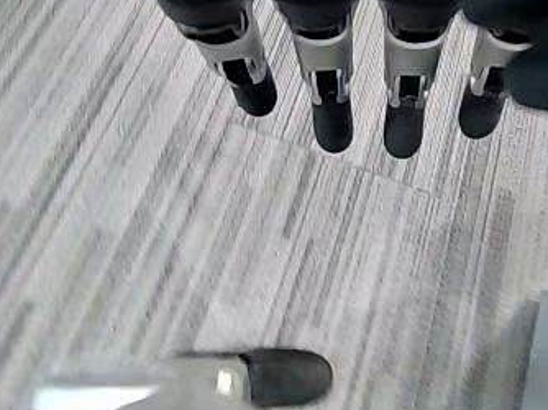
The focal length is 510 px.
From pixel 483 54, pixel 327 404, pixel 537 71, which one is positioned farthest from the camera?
pixel 327 404

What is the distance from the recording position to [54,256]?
0.59m

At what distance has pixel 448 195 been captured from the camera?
646 mm

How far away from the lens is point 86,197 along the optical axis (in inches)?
23.91

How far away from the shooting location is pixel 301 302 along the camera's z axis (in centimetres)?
59.0

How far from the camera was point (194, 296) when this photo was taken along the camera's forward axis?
0.58 m

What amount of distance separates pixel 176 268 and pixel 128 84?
8.82 inches

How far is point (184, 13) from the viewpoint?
0.362 ft

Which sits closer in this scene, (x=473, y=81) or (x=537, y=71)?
(x=537, y=71)

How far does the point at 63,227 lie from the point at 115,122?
128 millimetres

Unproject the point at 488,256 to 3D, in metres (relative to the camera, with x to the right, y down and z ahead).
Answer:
(0.277, 0.068, 0.631)

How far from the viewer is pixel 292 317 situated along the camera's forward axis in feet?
1.92

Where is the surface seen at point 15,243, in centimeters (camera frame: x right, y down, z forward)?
(-25.7, 3.9, 59.7)

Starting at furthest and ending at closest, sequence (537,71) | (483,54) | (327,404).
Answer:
1. (327,404)
2. (483,54)
3. (537,71)

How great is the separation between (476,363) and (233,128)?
0.41 meters

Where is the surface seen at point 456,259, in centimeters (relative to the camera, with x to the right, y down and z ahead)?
(23.1, 7.1, 62.5)

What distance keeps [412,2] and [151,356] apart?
0.54 metres

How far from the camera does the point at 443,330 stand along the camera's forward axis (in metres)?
0.60

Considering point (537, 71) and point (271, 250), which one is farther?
point (271, 250)

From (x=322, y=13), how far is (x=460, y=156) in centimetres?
59.4

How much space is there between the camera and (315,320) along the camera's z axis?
1.926ft

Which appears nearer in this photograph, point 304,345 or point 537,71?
point 537,71

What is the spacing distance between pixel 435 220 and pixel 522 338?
18.6 cm
